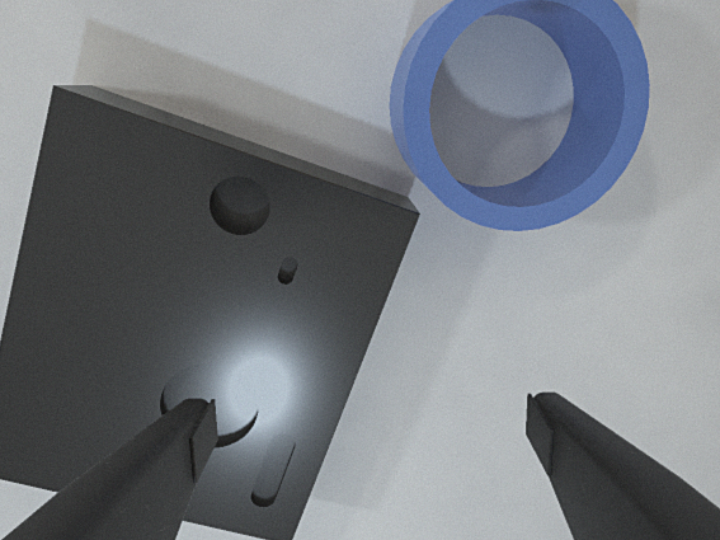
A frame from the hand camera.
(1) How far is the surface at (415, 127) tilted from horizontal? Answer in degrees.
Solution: About 0 deg.
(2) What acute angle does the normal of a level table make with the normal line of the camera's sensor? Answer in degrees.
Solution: About 18 deg.
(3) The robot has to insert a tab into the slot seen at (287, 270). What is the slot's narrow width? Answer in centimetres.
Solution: About 0.7cm.
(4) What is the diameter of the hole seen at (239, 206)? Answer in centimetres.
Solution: About 2.4cm.
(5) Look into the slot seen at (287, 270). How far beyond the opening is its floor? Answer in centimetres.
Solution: About 0.6cm.
